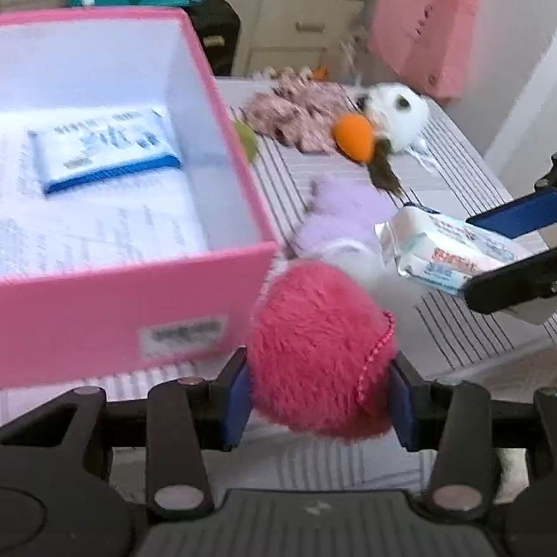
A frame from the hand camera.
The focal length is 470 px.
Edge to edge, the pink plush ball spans 46 millimetres.
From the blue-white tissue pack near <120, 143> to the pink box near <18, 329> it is 219 millimetres.
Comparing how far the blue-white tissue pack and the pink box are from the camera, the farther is the blue-white tissue pack.
